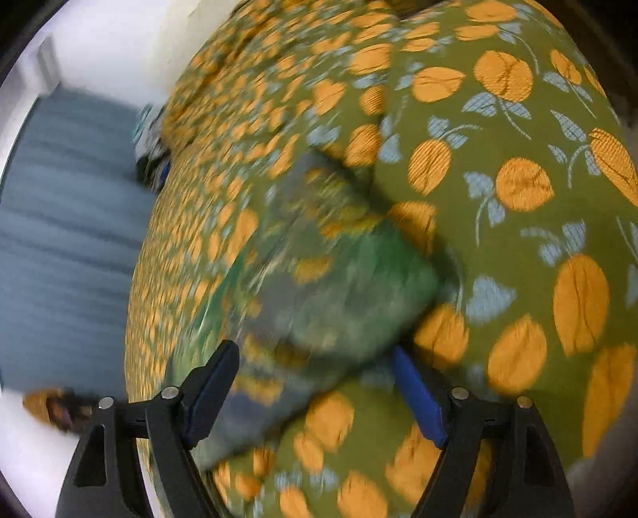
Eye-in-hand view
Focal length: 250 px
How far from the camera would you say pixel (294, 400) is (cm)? That's 12.5 cm.
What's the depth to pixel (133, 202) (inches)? Around 65.0 in.
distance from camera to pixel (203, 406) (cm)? It's roughly 7.2 cm from the lens.
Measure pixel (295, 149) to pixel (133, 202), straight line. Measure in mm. About 2189 mm.
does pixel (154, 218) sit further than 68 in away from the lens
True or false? false
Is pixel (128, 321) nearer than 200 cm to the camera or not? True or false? true
